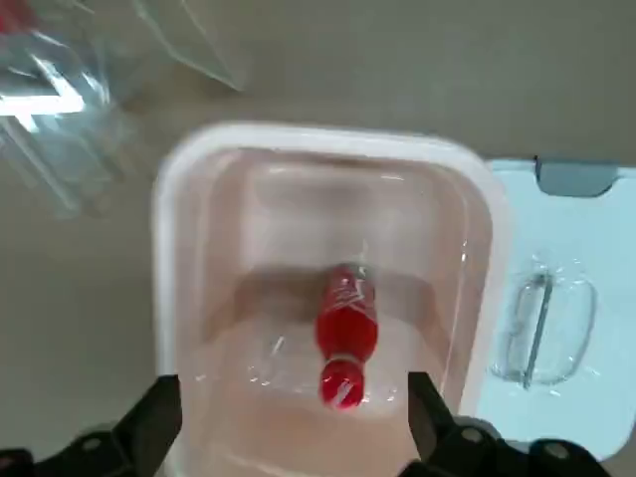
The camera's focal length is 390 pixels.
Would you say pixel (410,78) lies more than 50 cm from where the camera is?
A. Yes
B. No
B.
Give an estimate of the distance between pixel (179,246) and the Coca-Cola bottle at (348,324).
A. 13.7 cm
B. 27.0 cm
A.
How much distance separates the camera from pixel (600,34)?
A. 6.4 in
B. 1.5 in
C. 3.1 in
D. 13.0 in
D.
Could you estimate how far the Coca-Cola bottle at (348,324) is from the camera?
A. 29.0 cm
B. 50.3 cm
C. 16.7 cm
A.
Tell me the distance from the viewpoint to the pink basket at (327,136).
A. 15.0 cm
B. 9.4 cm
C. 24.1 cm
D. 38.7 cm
C.
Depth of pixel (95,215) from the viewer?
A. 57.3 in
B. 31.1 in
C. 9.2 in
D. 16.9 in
D.
